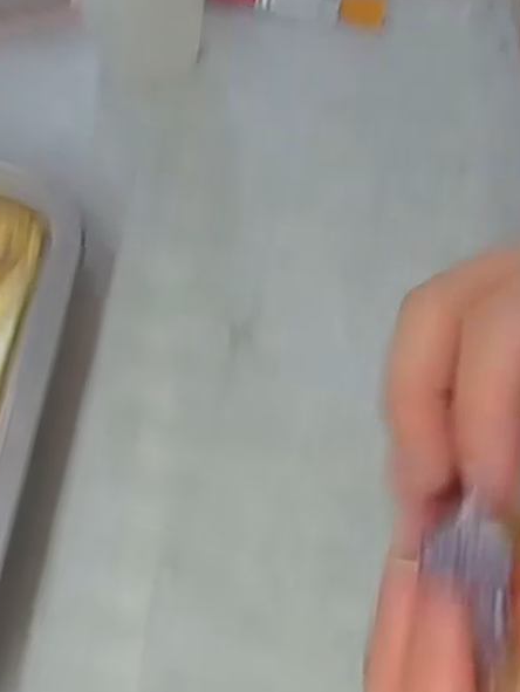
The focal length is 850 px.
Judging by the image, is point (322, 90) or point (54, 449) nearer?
point (54, 449)

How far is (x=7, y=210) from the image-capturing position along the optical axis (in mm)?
294

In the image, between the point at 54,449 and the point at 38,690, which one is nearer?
the point at 38,690

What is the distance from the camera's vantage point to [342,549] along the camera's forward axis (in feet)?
0.89

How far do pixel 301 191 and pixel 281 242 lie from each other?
0.078 ft

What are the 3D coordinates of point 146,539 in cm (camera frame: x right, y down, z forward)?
(-3.6, 6.0, 26.7)

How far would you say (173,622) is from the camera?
25.8 centimetres

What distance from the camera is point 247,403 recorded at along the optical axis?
0.29 m

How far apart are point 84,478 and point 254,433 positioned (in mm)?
57

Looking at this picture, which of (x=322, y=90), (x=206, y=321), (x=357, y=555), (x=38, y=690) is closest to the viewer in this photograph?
(x=38, y=690)

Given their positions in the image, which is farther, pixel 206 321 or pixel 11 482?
pixel 206 321

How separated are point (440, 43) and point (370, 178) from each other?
0.249 feet

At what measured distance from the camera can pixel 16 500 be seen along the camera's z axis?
26.5cm

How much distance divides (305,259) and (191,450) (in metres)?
0.09

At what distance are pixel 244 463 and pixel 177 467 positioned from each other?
2.2cm

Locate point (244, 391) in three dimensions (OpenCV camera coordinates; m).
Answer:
(-0.006, 0.015, 0.289)

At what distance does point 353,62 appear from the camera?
34.9 cm

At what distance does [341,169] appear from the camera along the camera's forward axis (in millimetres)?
328

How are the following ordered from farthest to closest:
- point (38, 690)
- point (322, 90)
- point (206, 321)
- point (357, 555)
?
point (322, 90) > point (206, 321) > point (357, 555) > point (38, 690)

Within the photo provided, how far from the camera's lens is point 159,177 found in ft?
1.04

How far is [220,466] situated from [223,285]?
68 mm

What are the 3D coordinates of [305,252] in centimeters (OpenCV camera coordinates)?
(1.6, -3.5, 31.5)

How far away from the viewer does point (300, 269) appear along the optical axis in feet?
1.03
